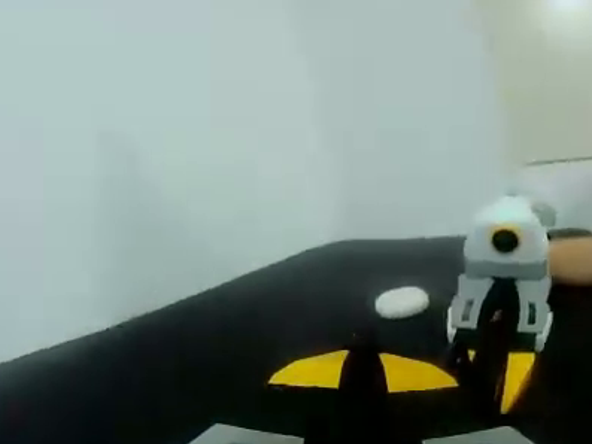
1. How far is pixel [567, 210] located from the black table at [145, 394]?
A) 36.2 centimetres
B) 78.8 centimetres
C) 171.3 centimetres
B)
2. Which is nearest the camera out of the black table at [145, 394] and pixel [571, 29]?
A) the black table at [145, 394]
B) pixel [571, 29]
A)
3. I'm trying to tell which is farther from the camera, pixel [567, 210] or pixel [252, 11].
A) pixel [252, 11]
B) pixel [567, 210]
A)
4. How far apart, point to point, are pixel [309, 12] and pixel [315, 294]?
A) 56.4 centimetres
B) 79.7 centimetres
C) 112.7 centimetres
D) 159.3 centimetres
B)
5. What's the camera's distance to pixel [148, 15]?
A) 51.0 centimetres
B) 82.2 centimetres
A)
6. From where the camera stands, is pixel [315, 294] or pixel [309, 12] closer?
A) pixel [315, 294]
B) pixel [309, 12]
A)
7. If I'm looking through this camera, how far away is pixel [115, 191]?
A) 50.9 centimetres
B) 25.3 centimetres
A)
